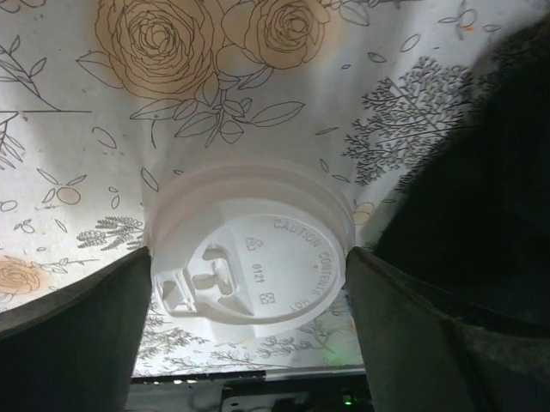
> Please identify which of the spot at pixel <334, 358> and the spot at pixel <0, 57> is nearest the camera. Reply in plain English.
Looks like the spot at pixel <0, 57>.
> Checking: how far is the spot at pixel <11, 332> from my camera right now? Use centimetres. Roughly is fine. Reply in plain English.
The camera is 6 centimetres from the spot at pixel <11, 332>.
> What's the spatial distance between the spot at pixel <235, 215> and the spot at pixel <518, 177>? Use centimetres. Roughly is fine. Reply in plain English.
approx 10 centimetres
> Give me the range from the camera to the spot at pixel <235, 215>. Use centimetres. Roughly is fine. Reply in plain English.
Approximately 14 centimetres.
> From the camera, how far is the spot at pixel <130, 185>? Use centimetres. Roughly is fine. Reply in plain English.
Maybe 15 centimetres.
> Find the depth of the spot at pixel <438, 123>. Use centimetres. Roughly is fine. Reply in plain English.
The camera is 16 centimetres from the spot at pixel <438, 123>.
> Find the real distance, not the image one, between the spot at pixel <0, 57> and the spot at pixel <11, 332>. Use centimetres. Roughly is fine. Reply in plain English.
9 centimetres or so.
